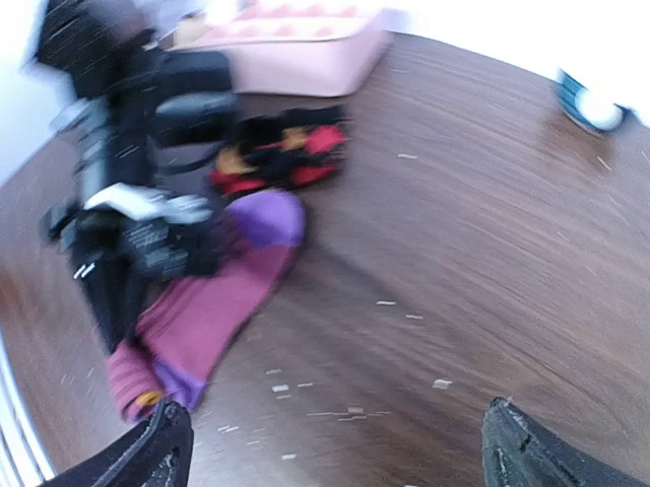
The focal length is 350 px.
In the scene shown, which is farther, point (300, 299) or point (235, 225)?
point (235, 225)

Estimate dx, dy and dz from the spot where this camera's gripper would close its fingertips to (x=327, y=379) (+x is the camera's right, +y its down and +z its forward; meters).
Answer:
(-0.003, 0.032, 0.110)

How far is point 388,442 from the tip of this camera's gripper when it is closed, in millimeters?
109

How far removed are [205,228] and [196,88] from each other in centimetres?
11.0

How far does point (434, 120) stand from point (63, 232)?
35.2cm

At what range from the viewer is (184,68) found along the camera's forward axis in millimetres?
196

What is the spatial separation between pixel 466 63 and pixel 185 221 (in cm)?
44.5

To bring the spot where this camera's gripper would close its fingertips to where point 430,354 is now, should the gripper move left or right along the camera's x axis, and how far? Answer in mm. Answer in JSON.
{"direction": "right", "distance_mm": 62}

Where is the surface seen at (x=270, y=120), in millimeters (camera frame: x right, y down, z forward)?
(-57, -116, 313)

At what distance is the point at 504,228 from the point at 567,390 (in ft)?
0.44

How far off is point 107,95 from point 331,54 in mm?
236

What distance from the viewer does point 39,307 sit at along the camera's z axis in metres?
0.26

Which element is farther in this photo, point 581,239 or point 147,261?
point 581,239

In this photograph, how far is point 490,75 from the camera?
0.39 metres

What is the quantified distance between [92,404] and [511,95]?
53.5 cm

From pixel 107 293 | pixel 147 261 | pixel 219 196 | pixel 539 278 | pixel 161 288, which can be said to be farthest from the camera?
pixel 219 196

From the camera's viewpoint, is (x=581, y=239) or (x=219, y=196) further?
(x=219, y=196)

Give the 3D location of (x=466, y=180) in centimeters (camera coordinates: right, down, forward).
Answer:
(12.1, -5.4, 28.6)

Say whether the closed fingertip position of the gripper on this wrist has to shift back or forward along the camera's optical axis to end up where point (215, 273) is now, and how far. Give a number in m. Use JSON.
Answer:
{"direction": "forward", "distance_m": 0.079}

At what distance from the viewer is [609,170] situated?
27.8 centimetres

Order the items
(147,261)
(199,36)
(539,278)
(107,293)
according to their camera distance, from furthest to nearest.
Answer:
(199,36) > (539,278) > (107,293) > (147,261)

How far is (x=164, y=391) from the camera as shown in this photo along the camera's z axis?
0.19m

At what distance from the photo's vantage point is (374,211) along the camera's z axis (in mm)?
276

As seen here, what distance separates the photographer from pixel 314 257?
0.26 meters

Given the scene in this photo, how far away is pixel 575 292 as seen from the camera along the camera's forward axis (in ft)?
0.69

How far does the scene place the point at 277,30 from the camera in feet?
1.40

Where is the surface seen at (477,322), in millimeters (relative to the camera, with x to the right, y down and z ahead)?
(99, 54, 212)
